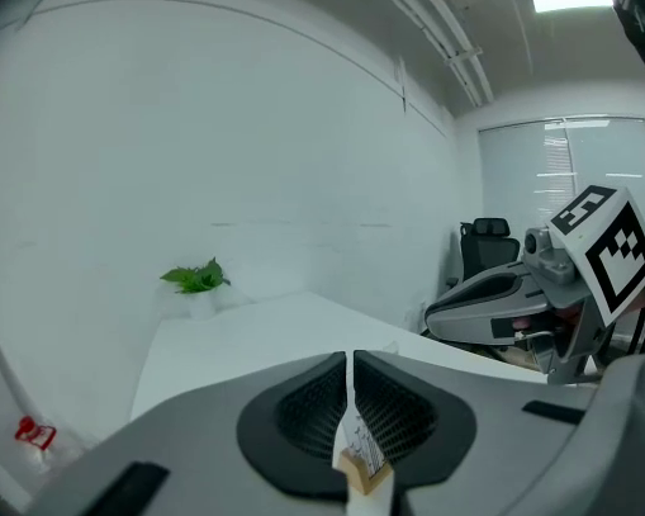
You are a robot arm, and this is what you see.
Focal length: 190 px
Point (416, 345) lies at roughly 40.9 centimetres from the camera.
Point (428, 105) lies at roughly 143.6 centimetres from the camera.
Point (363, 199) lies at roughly 102.1 centimetres from the camera.
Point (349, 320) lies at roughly 56.8 centimetres from the camera.
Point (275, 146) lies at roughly 73.0 centimetres from the camera.
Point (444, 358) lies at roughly 34.9 centimetres from the camera.
